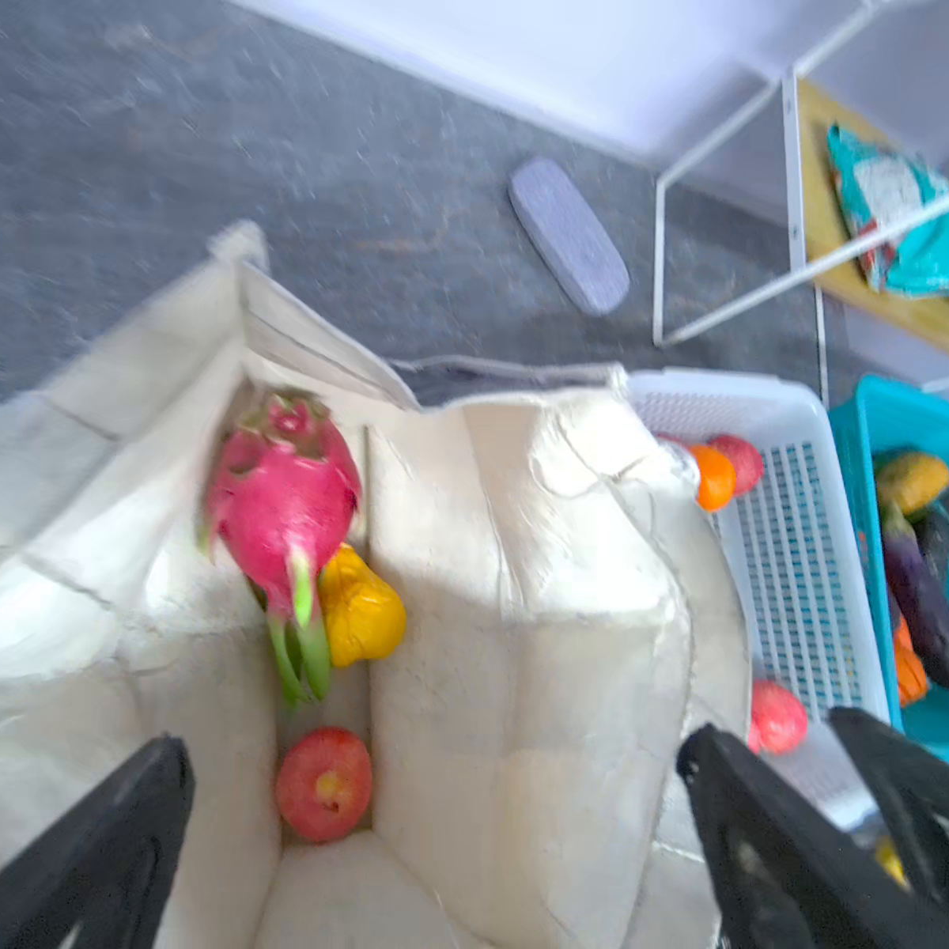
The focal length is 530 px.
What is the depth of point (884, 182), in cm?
45.1
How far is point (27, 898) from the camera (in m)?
0.063
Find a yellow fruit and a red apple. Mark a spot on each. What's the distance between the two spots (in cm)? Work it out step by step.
Yellow fruit: at (359, 608), depth ≈ 35.1 cm
Red apple: at (324, 784), depth ≈ 33.3 cm
Offset in the image plane ≈ 10.1 cm
Depth offset = 35.1 - 33.3 = 1.8 cm
Total distance = √(offset in the image plane² + depth offset²) = √(10.1² + 1.8²) = 10.3 cm
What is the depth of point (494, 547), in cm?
38.5
